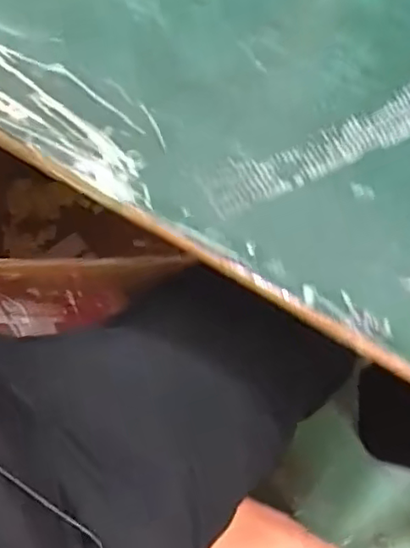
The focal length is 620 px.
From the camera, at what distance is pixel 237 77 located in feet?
1.426

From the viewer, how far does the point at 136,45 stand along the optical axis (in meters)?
0.447

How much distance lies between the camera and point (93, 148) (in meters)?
0.398

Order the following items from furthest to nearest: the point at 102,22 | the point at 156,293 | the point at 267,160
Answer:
the point at 156,293 → the point at 102,22 → the point at 267,160

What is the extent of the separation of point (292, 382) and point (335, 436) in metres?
0.496

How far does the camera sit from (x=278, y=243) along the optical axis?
0.389 meters

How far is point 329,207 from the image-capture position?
0.398 m

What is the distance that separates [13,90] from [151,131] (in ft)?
0.318

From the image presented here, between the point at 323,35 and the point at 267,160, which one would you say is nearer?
the point at 267,160

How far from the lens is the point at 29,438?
41.3 cm

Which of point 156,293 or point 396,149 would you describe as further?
point 156,293

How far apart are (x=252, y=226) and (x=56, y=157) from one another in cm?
13.1

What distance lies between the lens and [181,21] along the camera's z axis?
45.1 centimetres

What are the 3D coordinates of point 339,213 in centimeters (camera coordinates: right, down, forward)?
(8.3, -3.7, 39.8)

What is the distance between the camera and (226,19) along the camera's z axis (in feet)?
1.475

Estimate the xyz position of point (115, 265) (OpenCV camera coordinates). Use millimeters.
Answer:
(-83, -6, 568)

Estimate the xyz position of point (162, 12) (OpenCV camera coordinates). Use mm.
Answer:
(-31, -185, 453)

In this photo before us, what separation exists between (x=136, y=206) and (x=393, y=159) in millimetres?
170

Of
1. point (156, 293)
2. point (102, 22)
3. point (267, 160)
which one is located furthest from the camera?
point (156, 293)

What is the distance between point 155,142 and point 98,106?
0.142 feet

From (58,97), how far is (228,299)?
26.3 centimetres

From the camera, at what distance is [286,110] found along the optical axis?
0.422m
